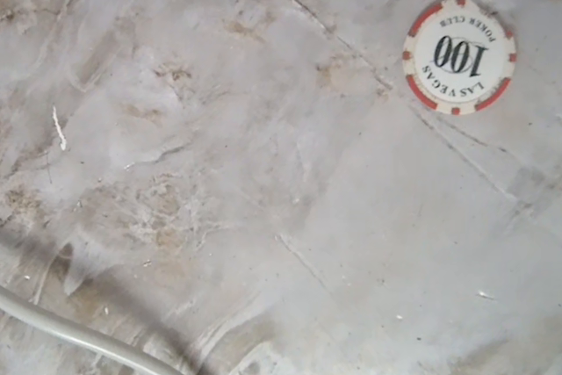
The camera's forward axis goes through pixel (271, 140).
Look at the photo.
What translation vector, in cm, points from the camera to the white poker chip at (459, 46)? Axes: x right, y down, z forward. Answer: 7.0, -3.1, 21.7
